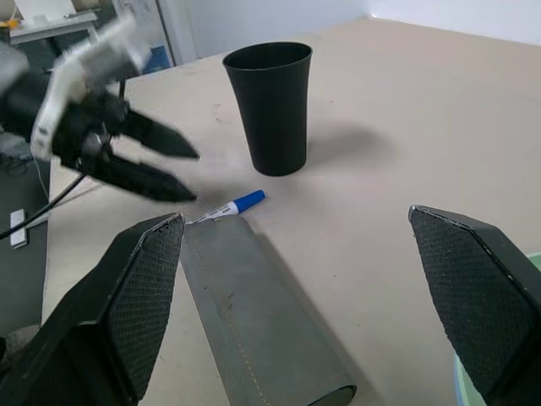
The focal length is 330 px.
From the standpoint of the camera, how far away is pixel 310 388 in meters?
0.162

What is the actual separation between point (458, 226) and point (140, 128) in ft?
0.940

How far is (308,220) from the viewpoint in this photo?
291 mm

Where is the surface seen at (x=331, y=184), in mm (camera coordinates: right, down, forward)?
(66, -17, 326)

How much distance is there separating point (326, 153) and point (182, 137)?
15.5 centimetres

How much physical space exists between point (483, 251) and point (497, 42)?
678 millimetres

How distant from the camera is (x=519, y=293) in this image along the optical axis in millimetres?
59

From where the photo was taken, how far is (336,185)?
12.74 inches

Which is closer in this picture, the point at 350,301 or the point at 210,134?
the point at 350,301

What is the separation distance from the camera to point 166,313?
86 mm

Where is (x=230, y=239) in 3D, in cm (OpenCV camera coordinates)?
(-2.5, 2.9, 25.3)

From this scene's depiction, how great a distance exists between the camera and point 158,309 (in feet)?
0.260

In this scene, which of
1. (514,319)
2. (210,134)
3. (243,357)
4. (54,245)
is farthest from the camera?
(210,134)

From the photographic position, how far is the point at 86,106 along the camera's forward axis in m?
0.242

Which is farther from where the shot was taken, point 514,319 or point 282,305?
point 282,305

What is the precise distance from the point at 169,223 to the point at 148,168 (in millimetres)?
192

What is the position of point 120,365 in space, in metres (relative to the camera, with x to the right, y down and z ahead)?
(-0.027, 0.031, 0.062)

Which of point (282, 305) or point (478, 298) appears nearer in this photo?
point (478, 298)

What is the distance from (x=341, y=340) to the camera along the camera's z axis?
0.203 meters

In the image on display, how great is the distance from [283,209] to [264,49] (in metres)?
0.163

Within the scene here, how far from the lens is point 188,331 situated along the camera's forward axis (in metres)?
0.221

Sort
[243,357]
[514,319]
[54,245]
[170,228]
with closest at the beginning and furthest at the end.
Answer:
[514,319] < [170,228] < [243,357] < [54,245]
